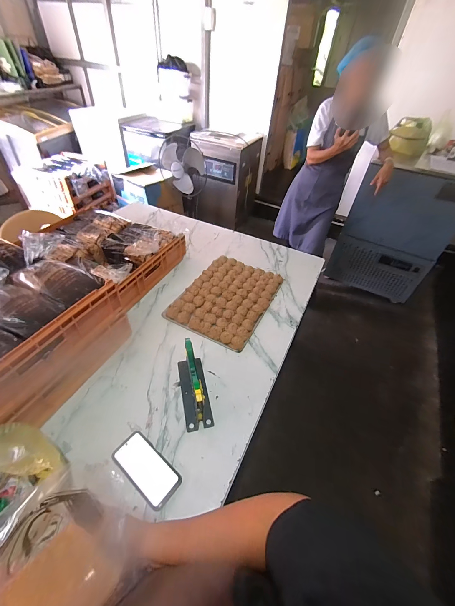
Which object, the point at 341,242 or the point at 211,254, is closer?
the point at 211,254

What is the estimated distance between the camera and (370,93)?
4.501 feet

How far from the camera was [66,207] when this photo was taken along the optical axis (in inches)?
91.56

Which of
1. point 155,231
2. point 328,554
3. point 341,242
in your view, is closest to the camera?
point 155,231

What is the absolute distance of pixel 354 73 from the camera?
1334 mm

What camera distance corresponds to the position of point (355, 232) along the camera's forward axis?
1.78m

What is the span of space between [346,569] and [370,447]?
1.866ft

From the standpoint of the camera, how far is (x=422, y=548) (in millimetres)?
1073

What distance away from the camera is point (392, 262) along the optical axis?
1.69 metres

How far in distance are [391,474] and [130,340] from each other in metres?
1.43

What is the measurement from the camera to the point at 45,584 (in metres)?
0.32

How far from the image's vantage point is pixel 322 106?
1446 mm

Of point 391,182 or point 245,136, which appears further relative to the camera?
point 245,136

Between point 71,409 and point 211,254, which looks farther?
point 211,254

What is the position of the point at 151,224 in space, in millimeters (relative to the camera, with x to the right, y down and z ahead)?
(-434, -453, 1464)

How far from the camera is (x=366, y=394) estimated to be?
64.57 inches

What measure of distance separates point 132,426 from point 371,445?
4.719ft

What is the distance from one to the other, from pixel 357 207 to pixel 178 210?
1418mm

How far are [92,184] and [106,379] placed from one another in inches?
87.59

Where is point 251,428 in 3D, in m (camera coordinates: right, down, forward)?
(0.063, 0.336, 0.685)

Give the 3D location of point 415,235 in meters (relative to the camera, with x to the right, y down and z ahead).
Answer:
(1.157, -0.416, 1.568)

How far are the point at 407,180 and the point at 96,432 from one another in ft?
6.24

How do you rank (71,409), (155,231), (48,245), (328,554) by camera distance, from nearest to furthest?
1. (71,409)
2. (48,245)
3. (155,231)
4. (328,554)
